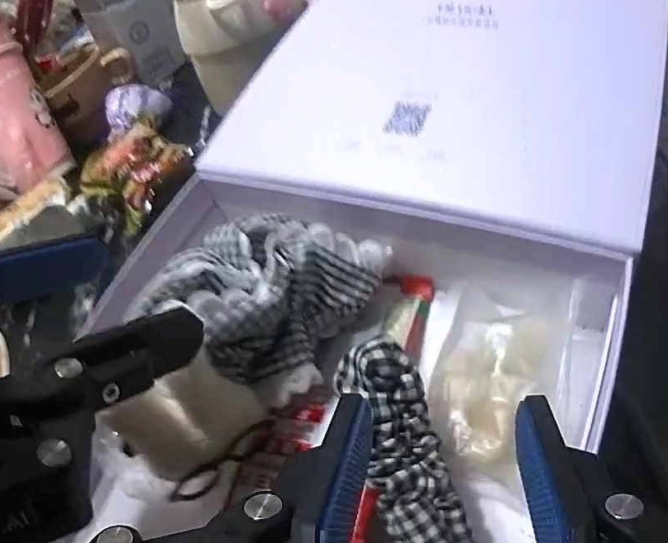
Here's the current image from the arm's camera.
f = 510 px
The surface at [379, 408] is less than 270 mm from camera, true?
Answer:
yes
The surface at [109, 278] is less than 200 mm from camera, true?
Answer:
no
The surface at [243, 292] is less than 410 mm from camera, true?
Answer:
yes
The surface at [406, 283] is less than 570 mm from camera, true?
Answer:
yes
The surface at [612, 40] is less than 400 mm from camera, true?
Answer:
yes
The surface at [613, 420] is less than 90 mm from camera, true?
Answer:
no
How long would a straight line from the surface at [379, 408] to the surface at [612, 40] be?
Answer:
208 mm
